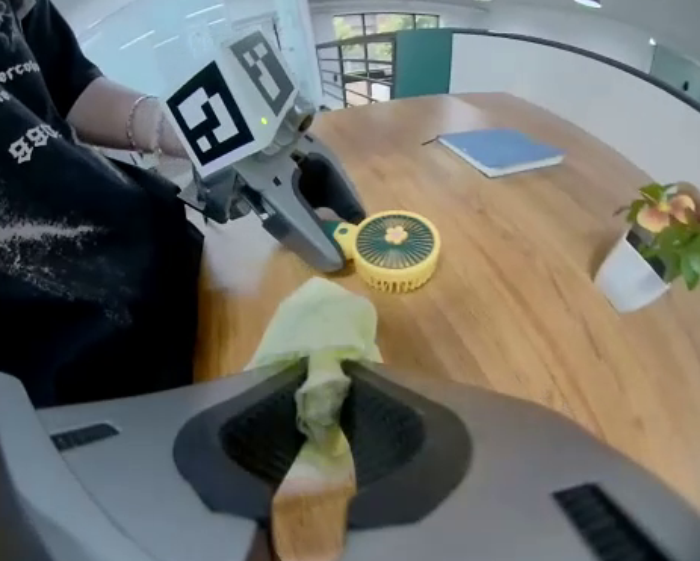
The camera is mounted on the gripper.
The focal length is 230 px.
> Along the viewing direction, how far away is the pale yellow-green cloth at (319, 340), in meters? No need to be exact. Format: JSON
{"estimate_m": 0.10}
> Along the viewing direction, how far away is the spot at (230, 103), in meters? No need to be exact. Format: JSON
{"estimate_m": 0.09}
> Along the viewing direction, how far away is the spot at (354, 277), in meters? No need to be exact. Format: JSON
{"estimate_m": 0.22}
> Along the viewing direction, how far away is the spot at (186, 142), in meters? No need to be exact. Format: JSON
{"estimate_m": 0.11}
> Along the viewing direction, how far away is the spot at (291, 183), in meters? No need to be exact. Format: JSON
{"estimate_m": 0.16}
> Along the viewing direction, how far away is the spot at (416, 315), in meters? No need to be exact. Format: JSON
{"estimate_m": 0.20}
